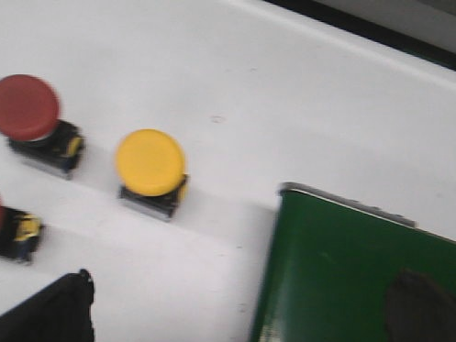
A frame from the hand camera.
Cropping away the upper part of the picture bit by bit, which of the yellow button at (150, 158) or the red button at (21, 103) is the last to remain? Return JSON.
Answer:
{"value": "the yellow button"}
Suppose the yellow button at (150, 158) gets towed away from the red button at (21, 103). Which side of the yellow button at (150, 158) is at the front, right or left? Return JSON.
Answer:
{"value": "right"}
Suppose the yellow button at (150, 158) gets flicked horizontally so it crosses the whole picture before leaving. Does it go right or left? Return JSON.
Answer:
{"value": "right"}
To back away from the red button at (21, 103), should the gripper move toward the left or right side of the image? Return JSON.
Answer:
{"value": "right"}
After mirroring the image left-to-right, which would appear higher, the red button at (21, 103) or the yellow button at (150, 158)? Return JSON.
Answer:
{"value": "the red button"}
